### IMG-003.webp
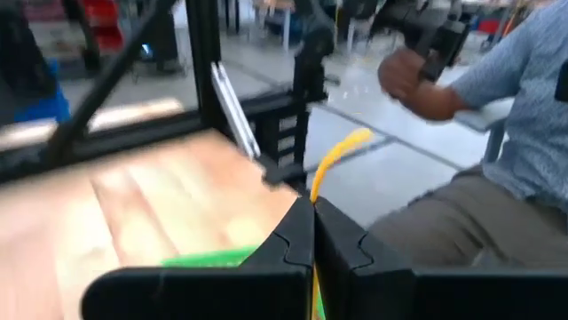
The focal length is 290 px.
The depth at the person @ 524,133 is 65.2cm.
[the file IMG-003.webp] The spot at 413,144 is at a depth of 229.8cm.
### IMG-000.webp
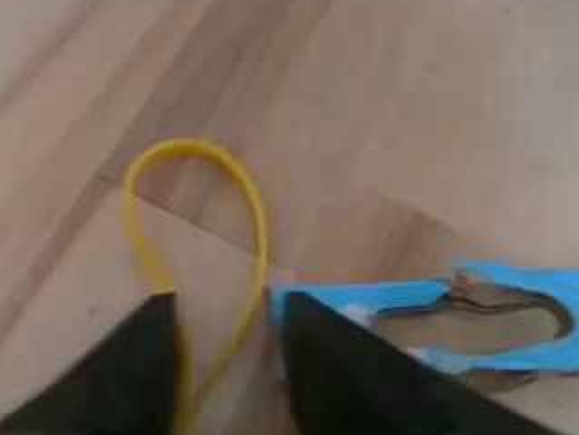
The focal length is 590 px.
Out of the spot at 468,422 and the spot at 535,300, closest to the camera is the spot at 468,422.
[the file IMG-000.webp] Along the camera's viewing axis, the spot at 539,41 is 12.0cm out.
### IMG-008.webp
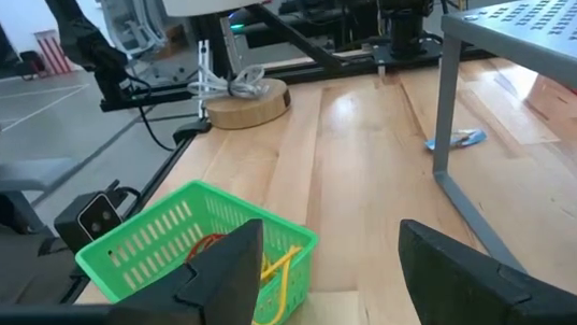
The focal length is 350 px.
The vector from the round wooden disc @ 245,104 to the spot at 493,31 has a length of 38.1cm.
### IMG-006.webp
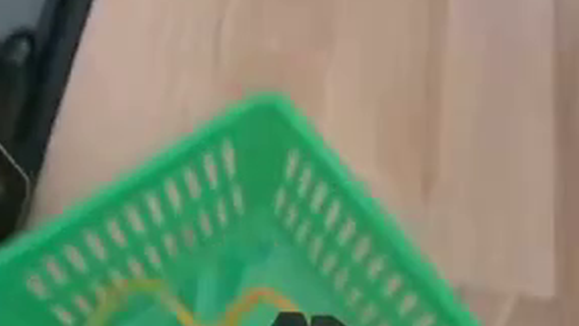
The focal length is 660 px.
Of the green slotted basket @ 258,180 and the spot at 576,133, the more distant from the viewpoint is the spot at 576,133.
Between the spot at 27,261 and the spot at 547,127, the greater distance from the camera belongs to the spot at 547,127.
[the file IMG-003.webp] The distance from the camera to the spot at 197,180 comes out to 37.1cm.
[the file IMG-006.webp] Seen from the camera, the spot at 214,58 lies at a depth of 27.6cm.
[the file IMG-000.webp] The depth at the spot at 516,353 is 9.2cm.
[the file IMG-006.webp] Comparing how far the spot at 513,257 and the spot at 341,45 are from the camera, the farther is the spot at 341,45.
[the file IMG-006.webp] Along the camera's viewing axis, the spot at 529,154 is 26.2cm out.
